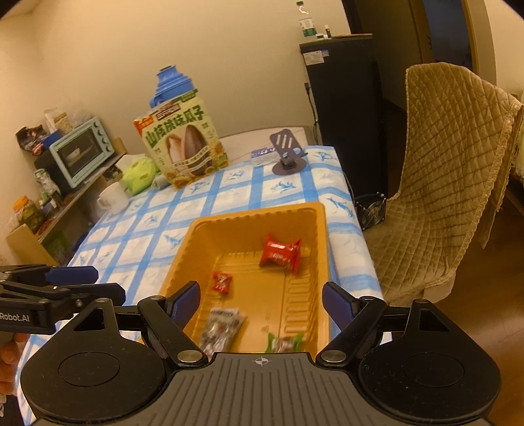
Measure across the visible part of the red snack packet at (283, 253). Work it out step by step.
True size ≈ 5.3 cm
Opposite edges: (264, 249), (299, 257)
Size in pixels = √((299 − 264)² + (257 − 249)²) = 36 px
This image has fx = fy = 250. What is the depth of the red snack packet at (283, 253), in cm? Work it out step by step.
Distance from the camera = focal length × true size ÷ size in pixels = 250 × 5.3 ÷ 36 = 36.8 cm
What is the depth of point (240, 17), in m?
0.88
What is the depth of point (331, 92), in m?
0.83
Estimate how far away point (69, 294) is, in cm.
12.7
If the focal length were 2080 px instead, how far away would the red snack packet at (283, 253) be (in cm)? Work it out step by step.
Distance from the camera = focal length × true size ÷ size in pixels = 2080 × 5.3 ÷ 36 = 306.2 cm
